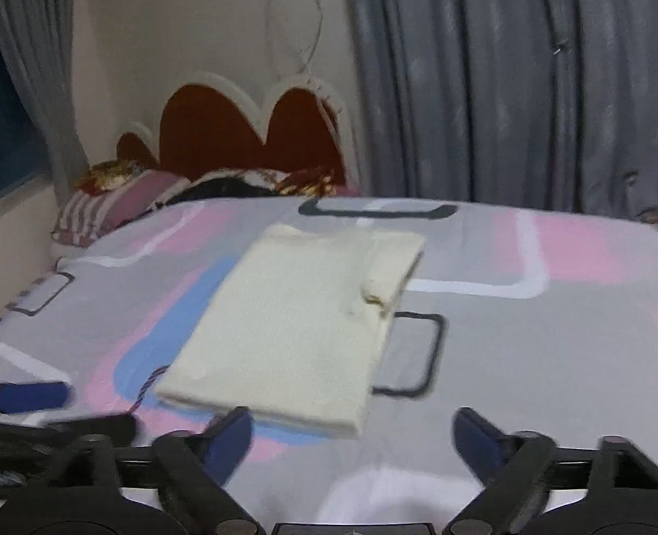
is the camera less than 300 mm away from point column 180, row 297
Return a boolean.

False

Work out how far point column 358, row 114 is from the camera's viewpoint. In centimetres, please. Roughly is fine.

145 cm.

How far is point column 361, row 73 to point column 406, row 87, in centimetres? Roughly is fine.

21 cm.

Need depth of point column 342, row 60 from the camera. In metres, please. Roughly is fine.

1.38 m.

